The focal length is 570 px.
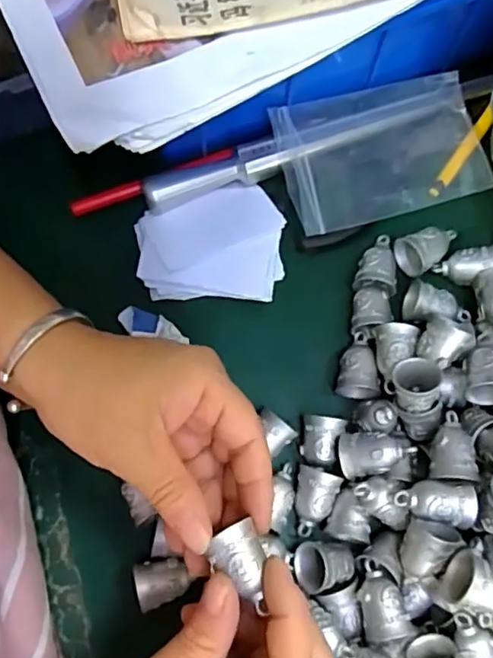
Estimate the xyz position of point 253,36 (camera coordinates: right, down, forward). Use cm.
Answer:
(0.3, -14.3, 28.6)

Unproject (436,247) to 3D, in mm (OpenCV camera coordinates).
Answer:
(112, -48, 341)

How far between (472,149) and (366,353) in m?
0.155

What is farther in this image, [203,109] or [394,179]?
[394,179]

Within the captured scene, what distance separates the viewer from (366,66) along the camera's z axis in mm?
354

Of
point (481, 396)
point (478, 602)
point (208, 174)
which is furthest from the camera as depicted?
point (208, 174)

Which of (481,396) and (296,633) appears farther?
(481,396)

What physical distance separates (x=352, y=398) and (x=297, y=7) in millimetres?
207

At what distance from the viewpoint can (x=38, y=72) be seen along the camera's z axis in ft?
0.889

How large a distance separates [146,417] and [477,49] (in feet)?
0.999

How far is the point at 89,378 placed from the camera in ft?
0.766

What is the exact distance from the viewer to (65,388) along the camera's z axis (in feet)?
0.768

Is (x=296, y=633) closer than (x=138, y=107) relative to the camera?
Yes

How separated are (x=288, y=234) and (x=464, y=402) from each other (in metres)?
0.142

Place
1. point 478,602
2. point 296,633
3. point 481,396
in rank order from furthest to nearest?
point 481,396 → point 478,602 → point 296,633

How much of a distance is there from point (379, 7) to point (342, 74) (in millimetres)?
70

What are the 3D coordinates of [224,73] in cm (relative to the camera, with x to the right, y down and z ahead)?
(-1.1, -12.3, 28.1)

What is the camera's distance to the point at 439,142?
1.195 ft

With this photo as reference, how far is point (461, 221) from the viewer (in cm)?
36.1

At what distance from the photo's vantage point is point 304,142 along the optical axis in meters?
0.356

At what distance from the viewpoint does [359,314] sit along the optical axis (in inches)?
12.94

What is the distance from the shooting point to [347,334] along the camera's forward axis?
337mm

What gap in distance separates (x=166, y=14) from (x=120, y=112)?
0.055 metres
